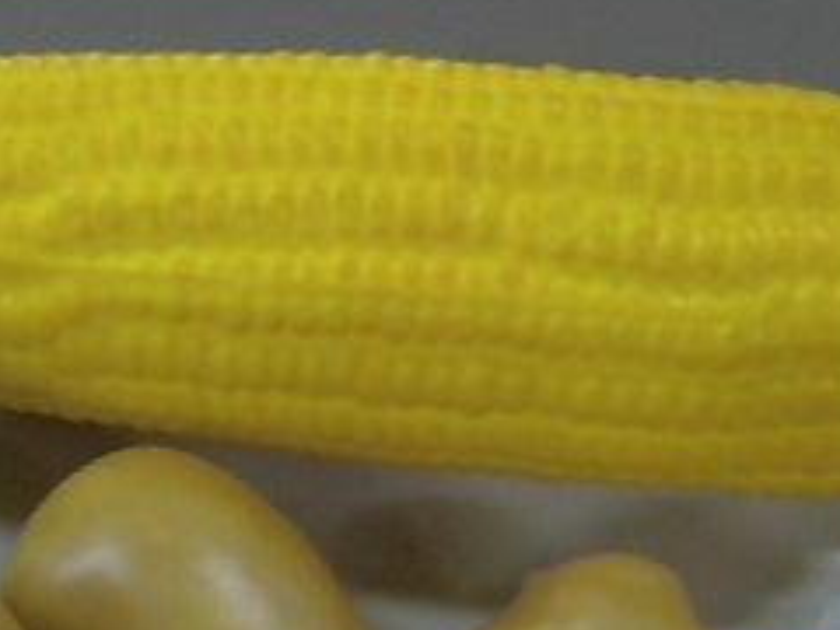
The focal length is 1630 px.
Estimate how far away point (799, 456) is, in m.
0.194
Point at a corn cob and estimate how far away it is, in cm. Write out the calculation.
Pixel: (383, 260)
Endpoints: (342, 453), (373, 59)
Size in pixels = √((373 - 342)² + (453 - 59)²) = 395 px
Physical size ≈ 4.5 cm
Distance from the camera = focal length × physical size / size in pixels = 1630 × 4.5 / 395 = 18.6 cm
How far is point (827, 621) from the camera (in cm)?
21.6
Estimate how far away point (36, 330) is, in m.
0.181
